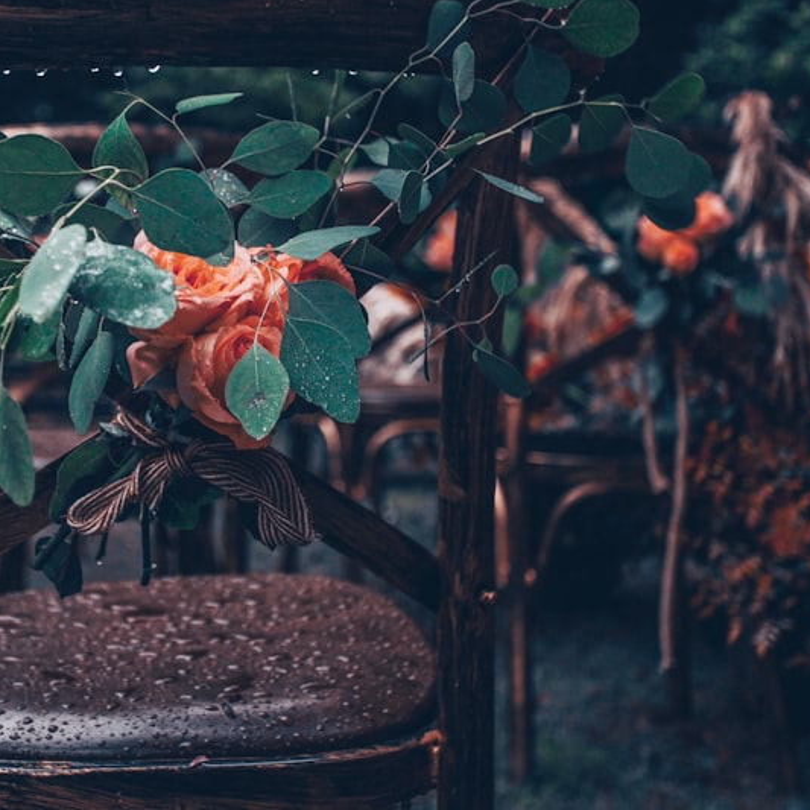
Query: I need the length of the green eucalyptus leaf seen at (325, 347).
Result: approximately 7.6 centimeters
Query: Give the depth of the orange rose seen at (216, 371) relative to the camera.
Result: approximately 85.4 centimeters
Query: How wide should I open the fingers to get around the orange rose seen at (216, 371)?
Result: approximately 6.5 centimeters
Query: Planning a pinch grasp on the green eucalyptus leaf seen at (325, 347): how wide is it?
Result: approximately 4.8 centimeters
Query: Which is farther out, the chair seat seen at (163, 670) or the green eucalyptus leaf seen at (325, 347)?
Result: the chair seat
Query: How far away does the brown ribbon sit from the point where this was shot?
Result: approximately 90.1 centimeters
